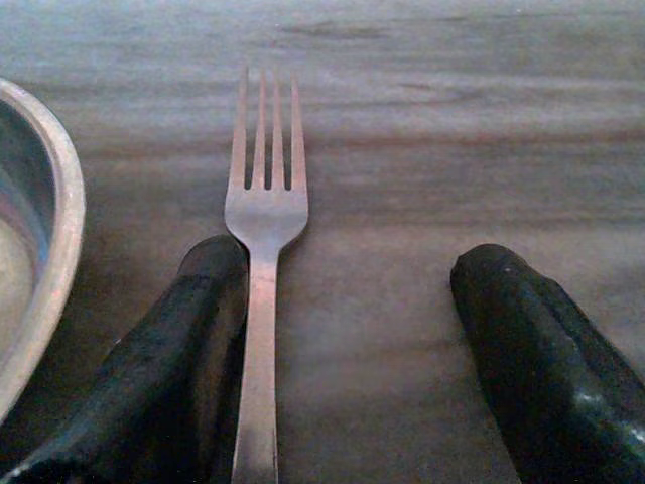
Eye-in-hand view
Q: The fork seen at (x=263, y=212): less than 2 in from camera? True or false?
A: false
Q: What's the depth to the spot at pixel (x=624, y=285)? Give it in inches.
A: Looks like 4 in.
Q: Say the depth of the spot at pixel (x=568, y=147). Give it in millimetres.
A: That's 134 mm.
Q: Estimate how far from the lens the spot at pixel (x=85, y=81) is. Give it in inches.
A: The camera is 6 in from the spot at pixel (x=85, y=81).
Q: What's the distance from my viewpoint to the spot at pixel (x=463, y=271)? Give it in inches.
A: About 4 in from the camera.
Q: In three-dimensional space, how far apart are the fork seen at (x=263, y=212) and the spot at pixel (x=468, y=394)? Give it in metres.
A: The distance is about 0.07 m.
